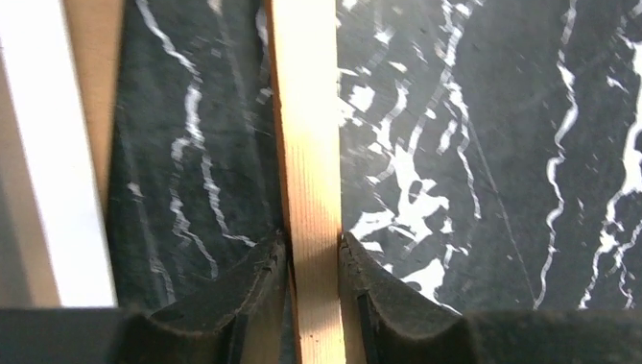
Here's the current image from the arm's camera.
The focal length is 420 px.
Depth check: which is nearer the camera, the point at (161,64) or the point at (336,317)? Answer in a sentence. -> The point at (161,64) is closest.
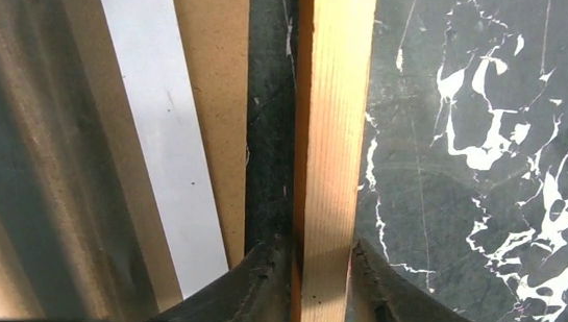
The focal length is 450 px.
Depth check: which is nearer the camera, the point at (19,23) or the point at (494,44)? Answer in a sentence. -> The point at (19,23) is closest.
